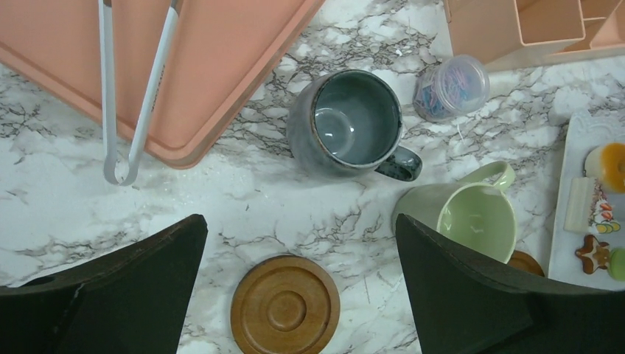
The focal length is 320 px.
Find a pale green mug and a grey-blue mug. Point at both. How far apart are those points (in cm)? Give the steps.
Pale green mug: pixel (463, 208), depth ≈ 34.3 cm
Grey-blue mug: pixel (343, 122), depth ≈ 33.5 cm
Offset in the image plane ≈ 15.8 cm
Depth offset = 34.3 − 33.5 = 0.8 cm
Distance = √(offset in the image plane² + depth offset²) = √(15.8² + 0.8²) = 15.8 cm
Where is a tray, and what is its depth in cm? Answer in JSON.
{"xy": [235, 37], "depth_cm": 29.9}
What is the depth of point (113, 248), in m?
0.283
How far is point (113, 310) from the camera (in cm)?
8.0
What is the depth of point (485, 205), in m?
0.313
